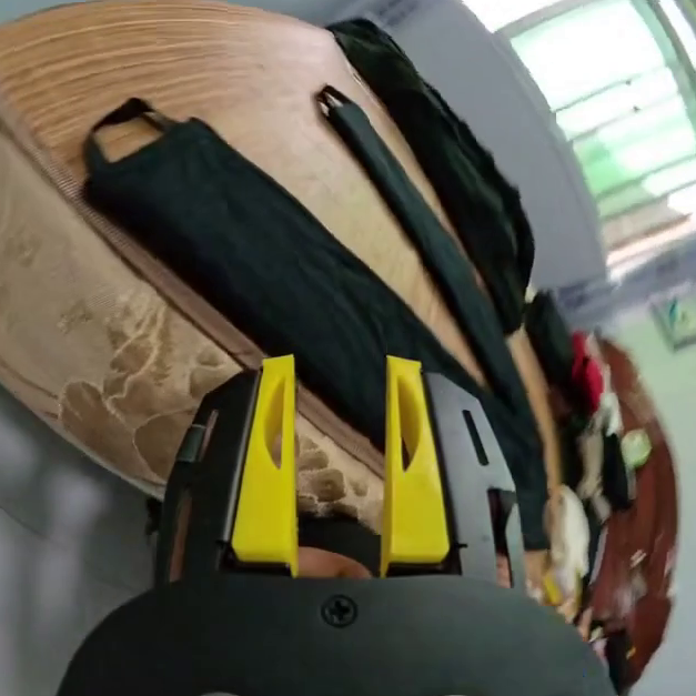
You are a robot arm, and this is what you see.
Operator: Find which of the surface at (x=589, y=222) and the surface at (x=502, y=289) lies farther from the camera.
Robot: surface at (x=589, y=222)
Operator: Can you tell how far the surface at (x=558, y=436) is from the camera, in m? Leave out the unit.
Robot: 1.419
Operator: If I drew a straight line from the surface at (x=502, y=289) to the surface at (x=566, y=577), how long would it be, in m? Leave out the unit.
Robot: 0.992
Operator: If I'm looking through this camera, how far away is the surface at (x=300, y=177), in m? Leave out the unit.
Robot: 0.348
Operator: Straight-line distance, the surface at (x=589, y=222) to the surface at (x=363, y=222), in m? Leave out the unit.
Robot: 2.930
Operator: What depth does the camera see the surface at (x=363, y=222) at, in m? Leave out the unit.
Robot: 0.432
